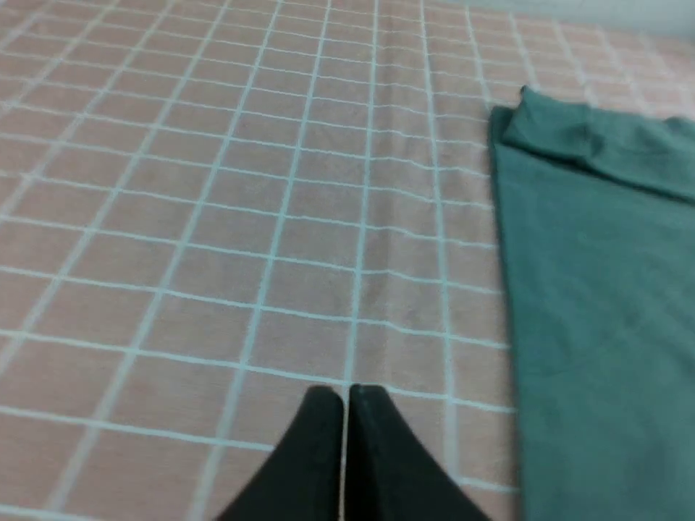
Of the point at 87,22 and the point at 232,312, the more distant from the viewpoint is the point at 87,22.
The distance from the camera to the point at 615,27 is 0.719m.
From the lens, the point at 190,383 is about 0.273m away.
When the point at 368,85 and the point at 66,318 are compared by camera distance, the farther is the point at 368,85.
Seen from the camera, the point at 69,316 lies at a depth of 0.291m.
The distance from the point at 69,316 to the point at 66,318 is 0.002m.
